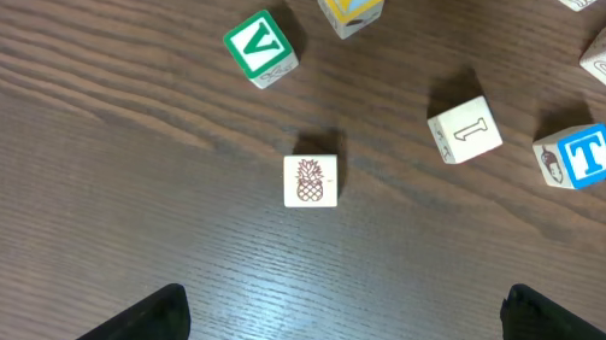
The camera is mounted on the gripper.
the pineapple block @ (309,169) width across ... 29 mm
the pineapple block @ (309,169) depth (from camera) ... 222 mm
